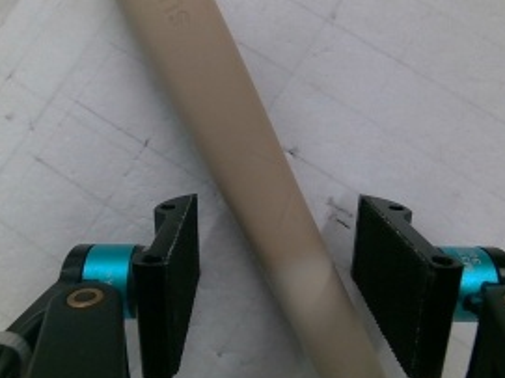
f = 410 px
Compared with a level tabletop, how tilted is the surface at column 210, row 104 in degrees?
3
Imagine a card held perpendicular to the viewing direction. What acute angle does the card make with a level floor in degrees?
10
